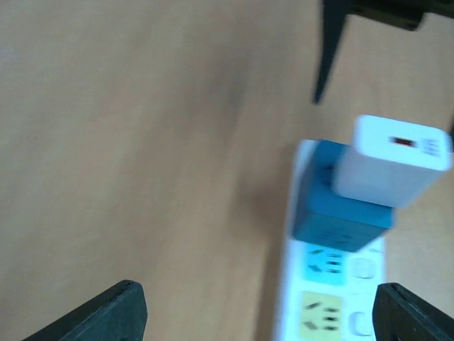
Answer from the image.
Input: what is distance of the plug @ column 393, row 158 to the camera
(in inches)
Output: 6.7 inches.
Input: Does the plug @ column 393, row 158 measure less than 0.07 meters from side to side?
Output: Yes.
